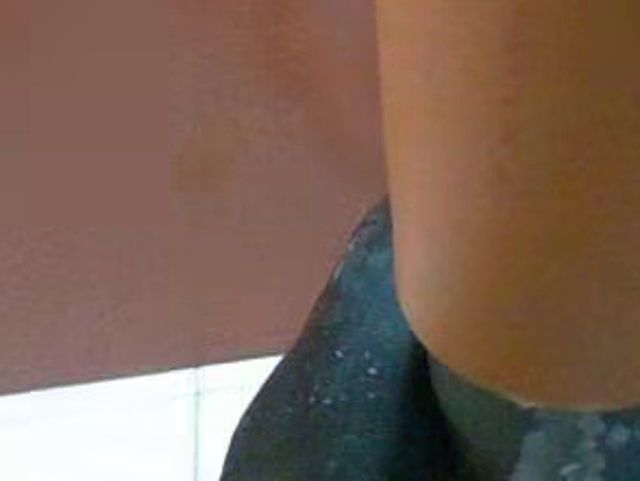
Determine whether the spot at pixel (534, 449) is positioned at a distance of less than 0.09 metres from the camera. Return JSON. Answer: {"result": true}
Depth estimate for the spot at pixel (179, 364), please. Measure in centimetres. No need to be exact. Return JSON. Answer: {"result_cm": 108}
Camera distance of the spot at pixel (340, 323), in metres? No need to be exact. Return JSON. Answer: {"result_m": 0.07}
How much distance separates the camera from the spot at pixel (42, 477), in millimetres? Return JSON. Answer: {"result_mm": 1003}
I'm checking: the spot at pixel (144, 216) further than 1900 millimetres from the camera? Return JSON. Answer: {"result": false}
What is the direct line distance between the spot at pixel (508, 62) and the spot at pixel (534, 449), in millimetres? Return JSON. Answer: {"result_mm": 28}
